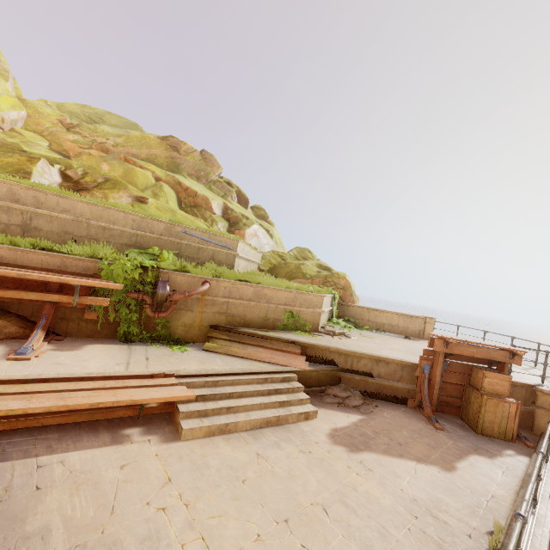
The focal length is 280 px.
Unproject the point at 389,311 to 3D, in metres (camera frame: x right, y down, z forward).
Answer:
(5.67, 1.80, 13.59)

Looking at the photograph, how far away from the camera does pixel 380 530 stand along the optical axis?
11.5ft

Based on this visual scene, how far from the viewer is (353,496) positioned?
4000 millimetres

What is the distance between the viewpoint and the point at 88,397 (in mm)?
4195

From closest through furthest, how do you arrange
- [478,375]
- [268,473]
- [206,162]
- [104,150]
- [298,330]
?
[268,473], [478,375], [298,330], [104,150], [206,162]

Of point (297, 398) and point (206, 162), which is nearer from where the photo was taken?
point (297, 398)

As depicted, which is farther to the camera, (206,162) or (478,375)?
(206,162)

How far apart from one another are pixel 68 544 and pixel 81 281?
4.55m

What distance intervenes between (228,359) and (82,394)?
3.30m

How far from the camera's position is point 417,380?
25.5 feet

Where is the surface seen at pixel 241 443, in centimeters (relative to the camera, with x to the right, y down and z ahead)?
(-59, 293, 480)

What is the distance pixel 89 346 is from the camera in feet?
20.6

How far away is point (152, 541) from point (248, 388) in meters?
3.19

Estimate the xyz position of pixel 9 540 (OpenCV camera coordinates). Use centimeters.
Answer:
(-257, 257, 265)

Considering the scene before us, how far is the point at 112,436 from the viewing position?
440 centimetres

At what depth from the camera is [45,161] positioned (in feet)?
33.6

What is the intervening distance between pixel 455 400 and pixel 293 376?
4.79m

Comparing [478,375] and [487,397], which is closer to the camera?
[487,397]

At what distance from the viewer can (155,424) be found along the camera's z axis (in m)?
4.92

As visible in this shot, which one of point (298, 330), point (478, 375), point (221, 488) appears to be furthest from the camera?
point (298, 330)

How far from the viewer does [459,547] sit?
344 centimetres

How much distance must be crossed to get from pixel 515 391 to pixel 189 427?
880 cm

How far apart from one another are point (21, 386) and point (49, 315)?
248cm
